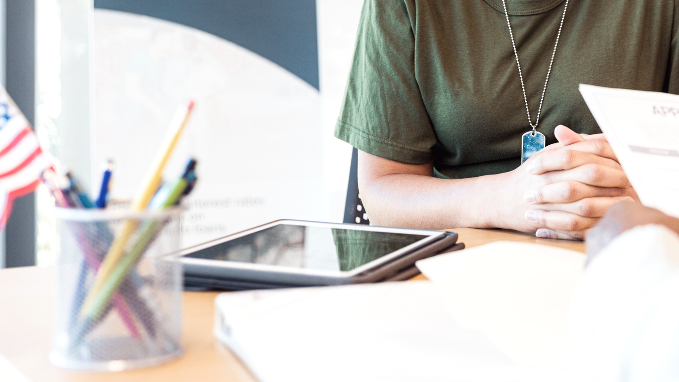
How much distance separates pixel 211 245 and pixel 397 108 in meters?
0.52

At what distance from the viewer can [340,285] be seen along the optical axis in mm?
374

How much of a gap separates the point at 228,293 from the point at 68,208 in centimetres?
12

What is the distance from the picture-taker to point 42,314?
14.8 inches

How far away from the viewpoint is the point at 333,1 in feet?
6.82

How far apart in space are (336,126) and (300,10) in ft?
3.85

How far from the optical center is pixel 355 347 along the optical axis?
0.93ft

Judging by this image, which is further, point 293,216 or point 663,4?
point 293,216

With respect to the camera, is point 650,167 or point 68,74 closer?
point 650,167

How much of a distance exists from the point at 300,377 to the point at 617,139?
30 centimetres

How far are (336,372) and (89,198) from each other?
0.51ft

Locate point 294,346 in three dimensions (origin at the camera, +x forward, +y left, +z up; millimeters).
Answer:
(279, 22, -76)

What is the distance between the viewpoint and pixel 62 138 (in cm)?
173

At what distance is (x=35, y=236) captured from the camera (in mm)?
1703

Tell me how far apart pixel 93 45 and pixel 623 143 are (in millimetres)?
1639

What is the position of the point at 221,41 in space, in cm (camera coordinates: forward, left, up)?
(190, 39, 50)

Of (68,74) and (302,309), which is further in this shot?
(68,74)

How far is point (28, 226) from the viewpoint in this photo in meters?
1.70

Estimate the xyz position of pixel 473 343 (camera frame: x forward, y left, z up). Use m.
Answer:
(0.29, -0.07, -0.08)

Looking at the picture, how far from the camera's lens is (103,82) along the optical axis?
169 cm

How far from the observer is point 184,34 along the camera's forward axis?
184 centimetres

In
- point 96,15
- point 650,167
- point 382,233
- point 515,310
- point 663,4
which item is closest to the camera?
point 515,310

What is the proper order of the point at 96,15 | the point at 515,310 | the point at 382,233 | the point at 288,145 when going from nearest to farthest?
the point at 515,310, the point at 382,233, the point at 96,15, the point at 288,145
